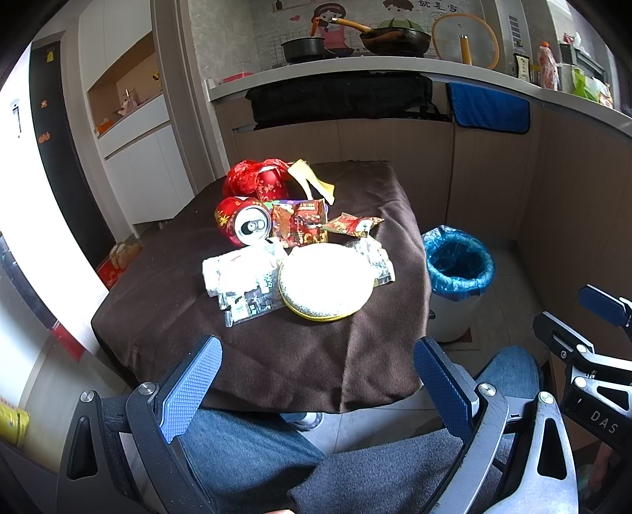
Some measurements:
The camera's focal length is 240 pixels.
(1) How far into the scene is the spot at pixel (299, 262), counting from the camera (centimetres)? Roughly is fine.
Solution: 29 centimetres
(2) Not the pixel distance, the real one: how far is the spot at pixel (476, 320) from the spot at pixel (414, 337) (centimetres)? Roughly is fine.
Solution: 74 centimetres
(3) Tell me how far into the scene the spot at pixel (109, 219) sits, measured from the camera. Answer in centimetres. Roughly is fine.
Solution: 149 centimetres
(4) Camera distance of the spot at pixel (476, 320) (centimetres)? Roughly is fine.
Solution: 76 centimetres
